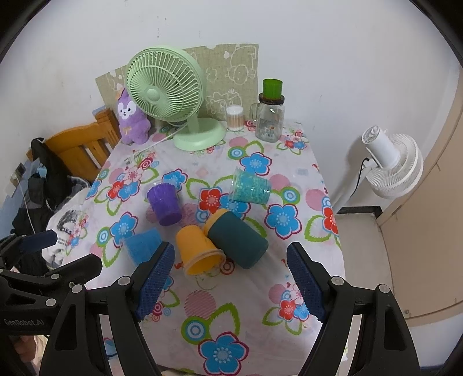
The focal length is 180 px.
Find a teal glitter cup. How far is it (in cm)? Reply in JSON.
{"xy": [251, 188], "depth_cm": 35.3}
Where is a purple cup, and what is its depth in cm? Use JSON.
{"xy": [165, 204], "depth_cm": 34.6}
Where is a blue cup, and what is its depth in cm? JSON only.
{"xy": [143, 244], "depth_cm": 29.2}
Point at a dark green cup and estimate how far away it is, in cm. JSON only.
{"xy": [236, 239], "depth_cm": 29.5}
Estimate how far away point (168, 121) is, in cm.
43.2
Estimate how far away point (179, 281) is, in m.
0.304
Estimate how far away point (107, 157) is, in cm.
71.5
